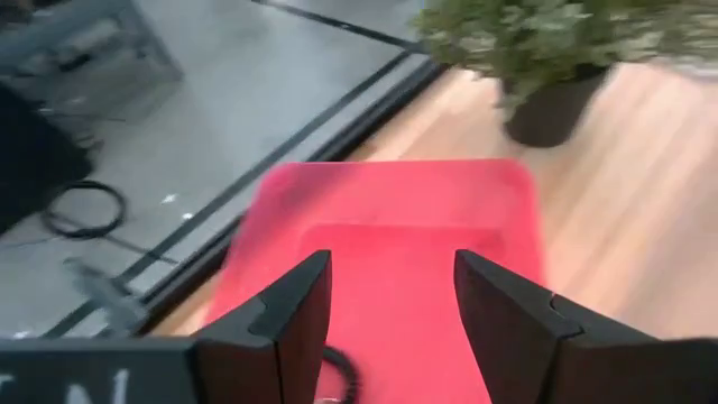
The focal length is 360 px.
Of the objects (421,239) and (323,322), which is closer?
(323,322)

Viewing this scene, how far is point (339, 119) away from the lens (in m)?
1.791

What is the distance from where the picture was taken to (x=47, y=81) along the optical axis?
2.203 m

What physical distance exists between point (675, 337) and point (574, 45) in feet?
0.612

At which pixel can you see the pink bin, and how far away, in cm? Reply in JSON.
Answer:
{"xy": [393, 213], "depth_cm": 30.3}

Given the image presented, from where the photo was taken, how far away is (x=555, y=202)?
0.967 ft

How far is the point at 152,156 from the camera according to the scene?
1.915m

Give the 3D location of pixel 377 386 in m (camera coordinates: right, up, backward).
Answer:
(0.010, -0.119, -0.237)

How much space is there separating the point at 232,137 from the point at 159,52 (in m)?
0.984

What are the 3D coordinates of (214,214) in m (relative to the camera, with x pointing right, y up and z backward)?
(-0.642, -0.042, -1.579)

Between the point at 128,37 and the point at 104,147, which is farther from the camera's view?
the point at 128,37

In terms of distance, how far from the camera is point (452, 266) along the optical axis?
280 mm

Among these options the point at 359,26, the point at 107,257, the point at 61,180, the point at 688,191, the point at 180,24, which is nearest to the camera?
the point at 688,191

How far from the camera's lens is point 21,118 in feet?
5.496

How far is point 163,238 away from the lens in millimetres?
1559

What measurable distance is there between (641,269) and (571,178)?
0.089 metres

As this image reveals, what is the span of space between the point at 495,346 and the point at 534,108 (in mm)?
266

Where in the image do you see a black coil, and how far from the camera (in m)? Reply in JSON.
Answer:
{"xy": [340, 376], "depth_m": 0.239}

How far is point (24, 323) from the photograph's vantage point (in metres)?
1.434
